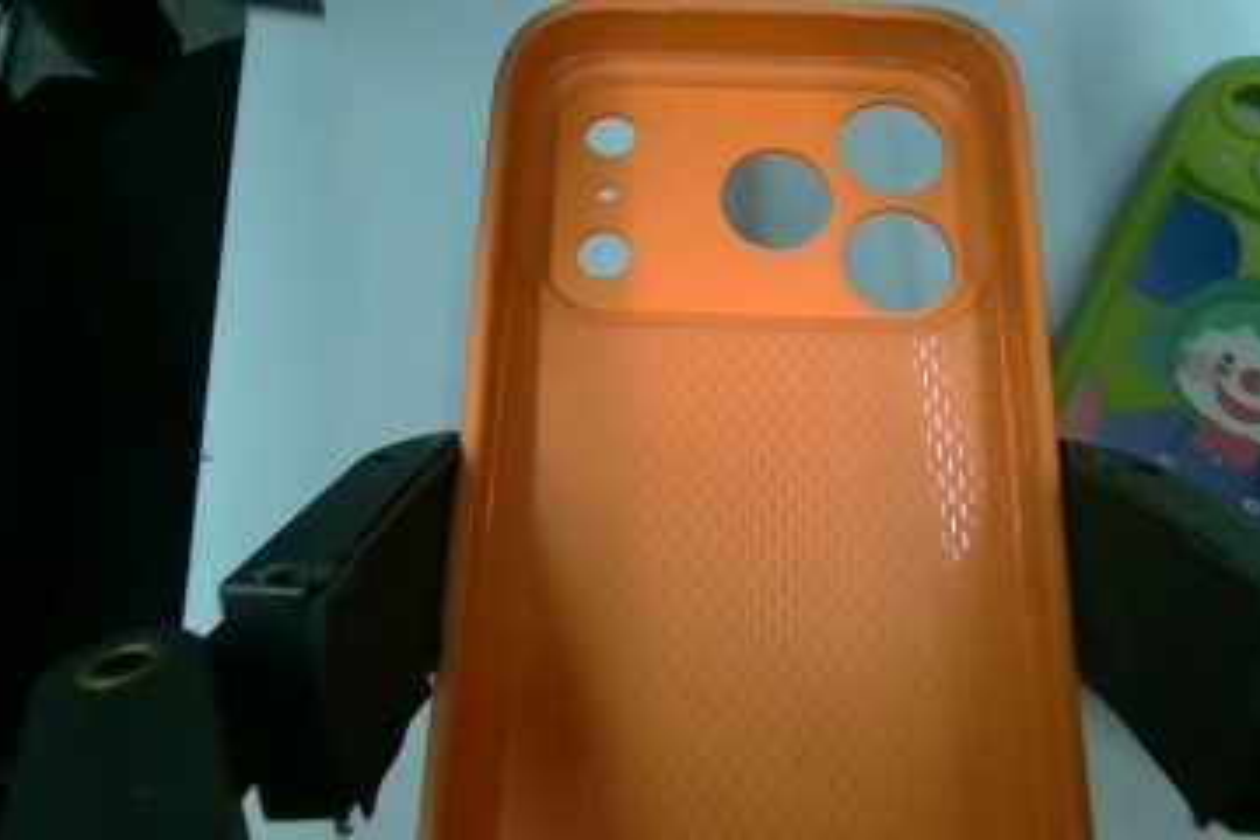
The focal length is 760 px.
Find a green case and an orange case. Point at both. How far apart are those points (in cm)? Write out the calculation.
Green case: at (1240, 341), depth: about 16.1 cm
Orange case: at (761, 652), depth: about 8.7 cm
Gap across the image: about 12.0 cm
Depth gap = 16.1 - 8.7 = 7.4 cm
Straight-line distance = sqrt(gap across the image^2 + depth gap^2) = sqrt(12.0^2 + 7.4^2) = 14.1 cm
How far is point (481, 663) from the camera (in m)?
0.086
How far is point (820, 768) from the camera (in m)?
0.084
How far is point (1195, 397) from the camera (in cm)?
15.9
